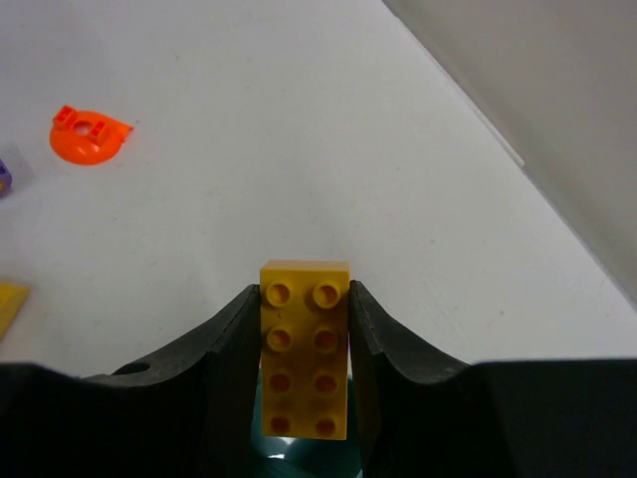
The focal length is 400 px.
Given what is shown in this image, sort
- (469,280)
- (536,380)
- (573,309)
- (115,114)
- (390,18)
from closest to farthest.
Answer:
(536,380) → (115,114) → (469,280) → (573,309) → (390,18)

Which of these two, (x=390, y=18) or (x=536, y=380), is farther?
(x=390, y=18)

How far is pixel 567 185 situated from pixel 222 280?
38.9 centimetres

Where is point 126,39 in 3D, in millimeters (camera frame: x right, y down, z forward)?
(-168, -176, 338)

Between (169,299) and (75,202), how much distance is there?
0.310 ft

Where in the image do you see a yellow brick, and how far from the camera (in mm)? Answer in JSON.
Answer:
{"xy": [304, 349], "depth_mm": 138}

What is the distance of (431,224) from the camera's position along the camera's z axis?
0.357 m

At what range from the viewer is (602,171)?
401mm

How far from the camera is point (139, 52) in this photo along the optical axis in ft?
1.103

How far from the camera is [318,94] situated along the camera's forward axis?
0.381m

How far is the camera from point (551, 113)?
0.413m

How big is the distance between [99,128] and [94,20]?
0.431ft

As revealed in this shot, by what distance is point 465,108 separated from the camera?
44.3cm

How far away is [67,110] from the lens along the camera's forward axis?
275 mm

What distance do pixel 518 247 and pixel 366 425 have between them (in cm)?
34.3

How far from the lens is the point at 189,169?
30.5cm

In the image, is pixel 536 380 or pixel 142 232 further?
pixel 142 232

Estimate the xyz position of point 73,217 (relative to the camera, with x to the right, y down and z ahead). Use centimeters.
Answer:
(-16.7, -1.6, 26.4)
